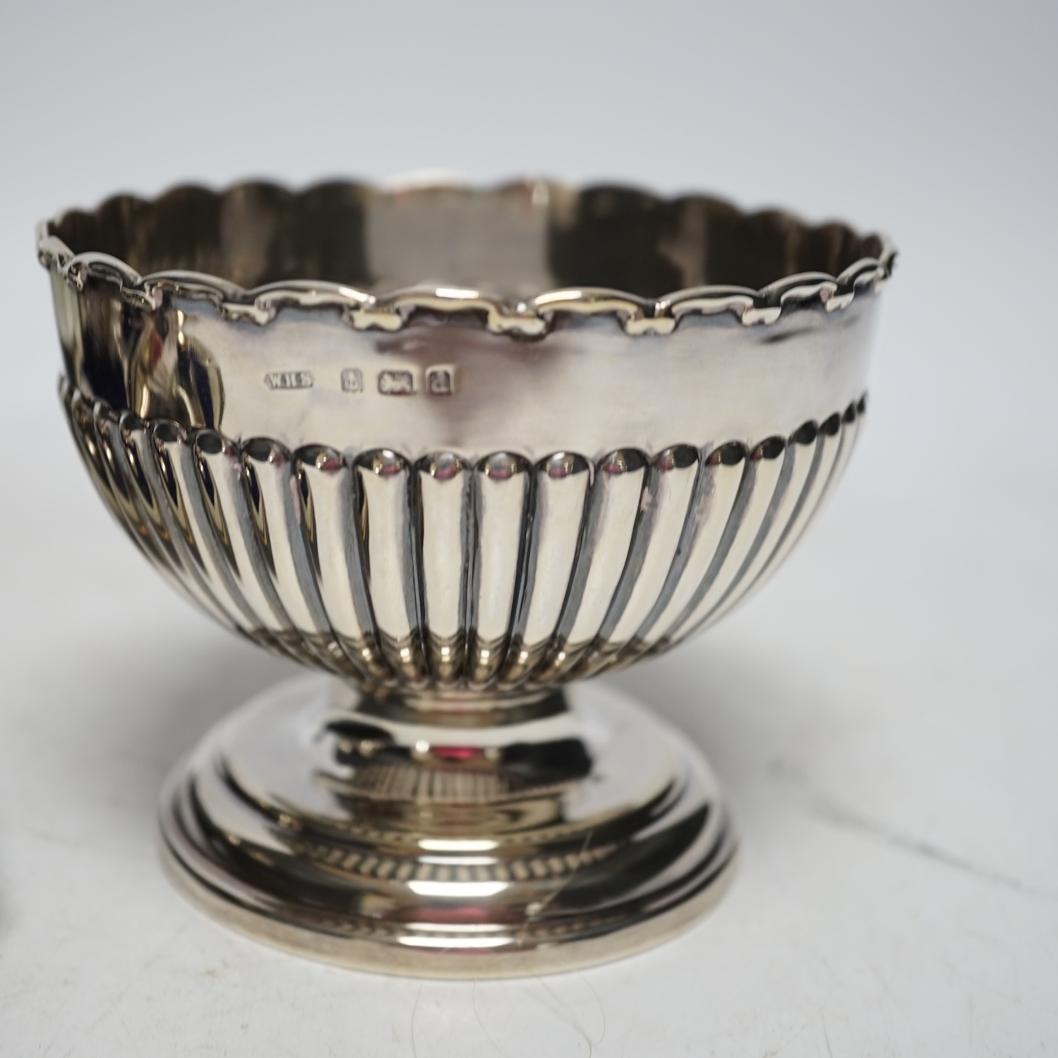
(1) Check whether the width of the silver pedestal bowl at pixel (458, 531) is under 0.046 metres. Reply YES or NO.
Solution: NO
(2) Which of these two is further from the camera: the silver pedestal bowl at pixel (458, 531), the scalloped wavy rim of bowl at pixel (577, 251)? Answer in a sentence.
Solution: The scalloped wavy rim of bowl is the more distant one.
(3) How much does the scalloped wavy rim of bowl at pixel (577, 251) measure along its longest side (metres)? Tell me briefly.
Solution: Estimated 0.124 metres.
